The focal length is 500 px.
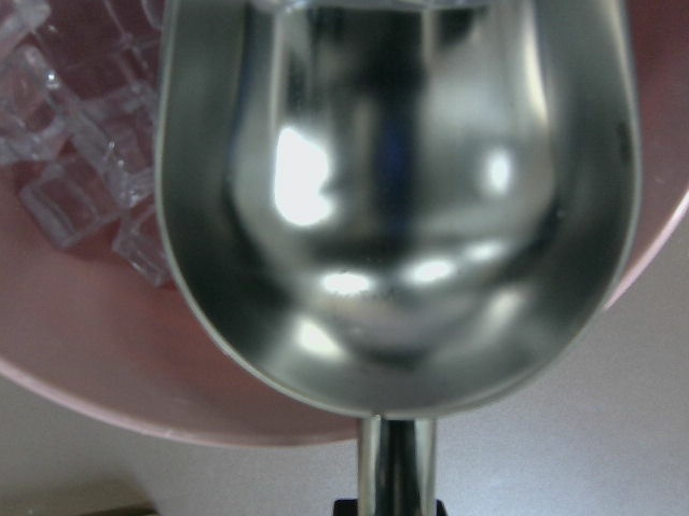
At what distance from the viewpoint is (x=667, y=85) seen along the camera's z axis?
0.121 m

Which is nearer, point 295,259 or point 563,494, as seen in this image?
point 295,259

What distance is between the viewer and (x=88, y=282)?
142mm

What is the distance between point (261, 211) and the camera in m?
0.126

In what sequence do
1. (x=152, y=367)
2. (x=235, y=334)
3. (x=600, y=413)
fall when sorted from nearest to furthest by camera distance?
(x=235, y=334)
(x=152, y=367)
(x=600, y=413)

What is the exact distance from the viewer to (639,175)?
121mm

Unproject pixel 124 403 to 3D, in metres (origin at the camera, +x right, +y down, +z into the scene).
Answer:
(-0.053, 0.035, 0.121)

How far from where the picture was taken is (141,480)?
0.239 meters

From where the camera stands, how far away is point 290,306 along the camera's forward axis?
0.120 metres

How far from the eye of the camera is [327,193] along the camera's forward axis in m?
0.130

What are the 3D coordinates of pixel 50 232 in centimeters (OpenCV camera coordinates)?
(-8.3, -0.7, 14.0)

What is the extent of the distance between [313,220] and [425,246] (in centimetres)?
2.9

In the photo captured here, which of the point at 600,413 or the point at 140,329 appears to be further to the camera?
the point at 600,413

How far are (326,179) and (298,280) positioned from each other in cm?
2.8

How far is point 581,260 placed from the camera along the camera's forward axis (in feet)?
0.374

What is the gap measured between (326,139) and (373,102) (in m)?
0.016

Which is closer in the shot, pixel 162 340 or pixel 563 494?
pixel 162 340

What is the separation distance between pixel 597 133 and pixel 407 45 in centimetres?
5.1

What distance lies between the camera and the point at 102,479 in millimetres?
236

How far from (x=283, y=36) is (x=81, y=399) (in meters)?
0.100

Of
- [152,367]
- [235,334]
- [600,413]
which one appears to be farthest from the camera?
[600,413]

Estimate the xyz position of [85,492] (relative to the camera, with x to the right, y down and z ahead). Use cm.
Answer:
(-12.3, 11.2, 23.7)

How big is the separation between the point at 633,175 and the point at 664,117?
0.060 ft
